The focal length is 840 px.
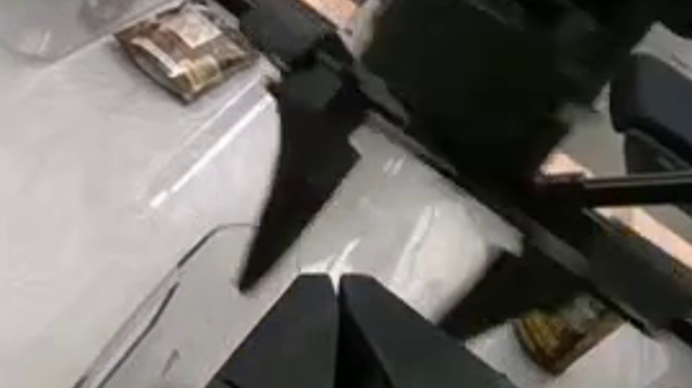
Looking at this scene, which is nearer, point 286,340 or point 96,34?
point 286,340

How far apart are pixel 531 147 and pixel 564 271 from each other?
0.136ft

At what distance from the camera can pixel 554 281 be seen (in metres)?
0.269

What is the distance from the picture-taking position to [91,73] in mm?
567

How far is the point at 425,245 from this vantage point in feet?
2.091

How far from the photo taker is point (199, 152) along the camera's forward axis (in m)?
0.571

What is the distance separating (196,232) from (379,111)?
24.5cm

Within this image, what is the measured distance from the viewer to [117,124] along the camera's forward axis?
544 millimetres

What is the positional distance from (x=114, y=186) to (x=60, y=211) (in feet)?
0.152

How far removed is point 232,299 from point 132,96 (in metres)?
0.176

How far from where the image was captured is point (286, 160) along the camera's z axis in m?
0.298

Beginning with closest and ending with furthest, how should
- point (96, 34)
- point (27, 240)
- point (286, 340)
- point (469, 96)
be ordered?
point (286, 340), point (469, 96), point (27, 240), point (96, 34)

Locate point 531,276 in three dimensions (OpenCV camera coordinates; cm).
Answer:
(5.8, 2.6, 27.2)

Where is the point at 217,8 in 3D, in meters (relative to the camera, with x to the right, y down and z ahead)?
(-0.114, -0.162, 0.720)

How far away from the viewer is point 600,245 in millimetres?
265

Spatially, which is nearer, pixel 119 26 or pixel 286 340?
pixel 286 340

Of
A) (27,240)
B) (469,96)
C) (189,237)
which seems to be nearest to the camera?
(469,96)

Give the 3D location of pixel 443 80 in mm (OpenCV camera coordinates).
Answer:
(30, -36, 270)

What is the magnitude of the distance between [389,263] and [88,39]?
27.1 cm

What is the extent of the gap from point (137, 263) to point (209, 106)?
0.177 m

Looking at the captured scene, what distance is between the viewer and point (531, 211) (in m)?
0.279

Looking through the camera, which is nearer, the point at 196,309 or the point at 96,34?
the point at 196,309

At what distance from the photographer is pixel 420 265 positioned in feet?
2.019
